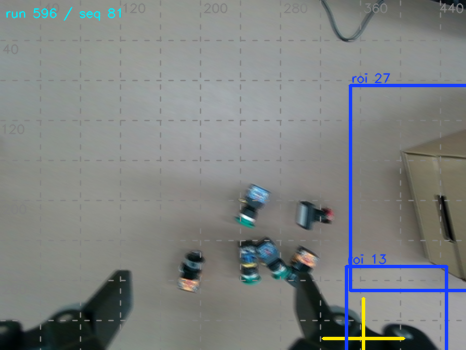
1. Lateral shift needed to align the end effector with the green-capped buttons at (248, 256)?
The horizontal offset in the image from the tool tip to the green-capped buttons at (248, 256) is 40 mm right.
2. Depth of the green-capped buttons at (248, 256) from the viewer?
The distance between the lens and the green-capped buttons at (248, 256) is 536 mm.
